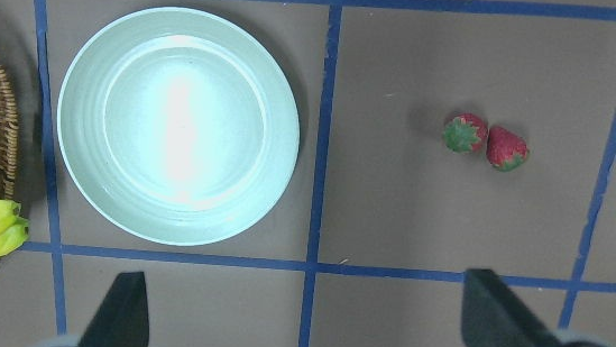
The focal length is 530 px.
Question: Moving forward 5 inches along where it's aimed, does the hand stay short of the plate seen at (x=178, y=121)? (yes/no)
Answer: Yes.

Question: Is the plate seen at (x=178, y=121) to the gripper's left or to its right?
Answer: I'd say left.

